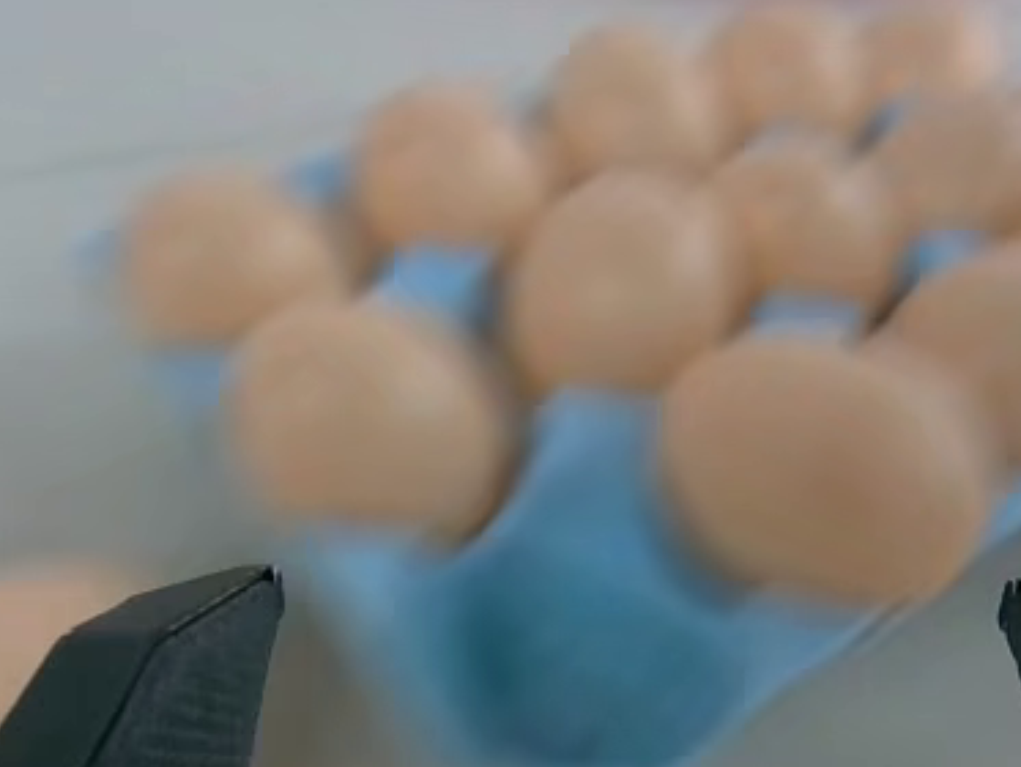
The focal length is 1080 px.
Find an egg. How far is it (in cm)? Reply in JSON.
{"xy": [822, 467], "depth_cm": 14.5}
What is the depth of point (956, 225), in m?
0.217
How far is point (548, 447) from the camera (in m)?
0.162
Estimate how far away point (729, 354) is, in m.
0.160
